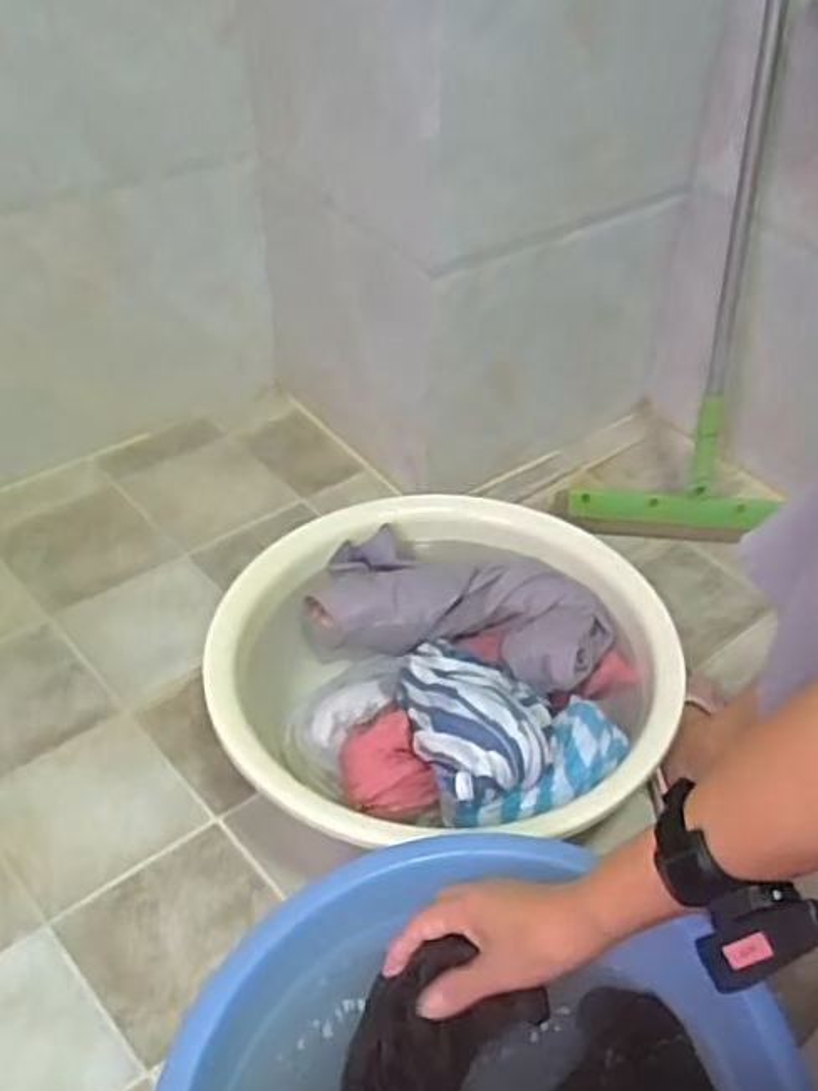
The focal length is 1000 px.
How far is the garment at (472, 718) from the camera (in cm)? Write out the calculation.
Edge pixels: (447, 645), (448, 812)
Physical span ≈ 13.3 cm
Span in pixels = sqrt((448 - 447)^2 + (812 - 645)^2) = 167 px
Distance = focal length * physical span / span in pixels = 1000 * 13.3 / 167 = 79.6 cm
